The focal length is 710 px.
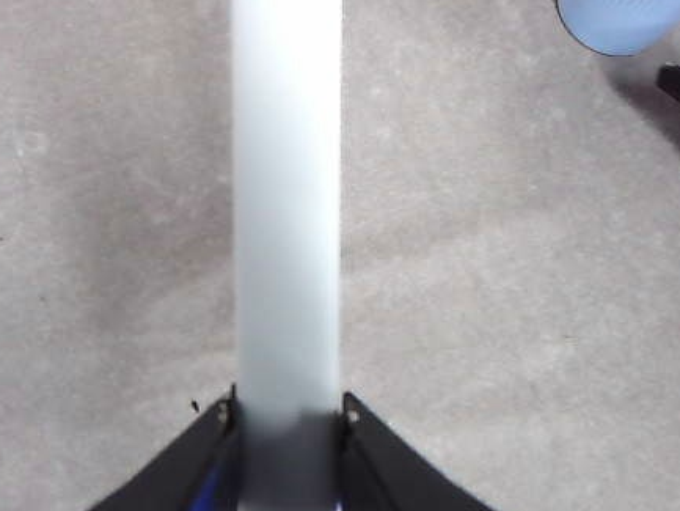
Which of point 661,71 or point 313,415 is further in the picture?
point 661,71

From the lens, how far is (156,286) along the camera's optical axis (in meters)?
0.304

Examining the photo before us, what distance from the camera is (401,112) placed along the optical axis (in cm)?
35.4

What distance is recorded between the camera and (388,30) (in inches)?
14.51

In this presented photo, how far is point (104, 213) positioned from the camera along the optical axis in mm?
311

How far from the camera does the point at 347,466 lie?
113mm

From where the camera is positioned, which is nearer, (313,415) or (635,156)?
(313,415)

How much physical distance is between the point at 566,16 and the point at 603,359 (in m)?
0.178

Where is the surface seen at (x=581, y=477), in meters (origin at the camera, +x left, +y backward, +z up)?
(-0.102, -0.309, -0.094)

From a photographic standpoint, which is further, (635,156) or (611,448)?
(635,156)

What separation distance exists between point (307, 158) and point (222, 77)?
0.247m

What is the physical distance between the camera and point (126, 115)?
1.076 feet

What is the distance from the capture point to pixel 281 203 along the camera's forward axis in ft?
0.367

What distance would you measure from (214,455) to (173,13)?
29.4 cm

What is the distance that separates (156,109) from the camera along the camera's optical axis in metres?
0.332

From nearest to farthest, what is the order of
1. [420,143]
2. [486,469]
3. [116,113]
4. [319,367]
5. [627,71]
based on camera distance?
[319,367]
[486,469]
[116,113]
[420,143]
[627,71]

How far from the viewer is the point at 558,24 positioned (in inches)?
15.25

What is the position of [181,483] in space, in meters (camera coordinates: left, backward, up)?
(0.021, -0.094, -0.031)

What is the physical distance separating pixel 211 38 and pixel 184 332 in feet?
0.484

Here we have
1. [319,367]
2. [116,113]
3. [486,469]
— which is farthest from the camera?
[116,113]

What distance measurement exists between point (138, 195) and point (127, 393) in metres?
0.089

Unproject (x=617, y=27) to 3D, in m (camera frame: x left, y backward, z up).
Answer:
(-0.134, -0.362, 0.111)
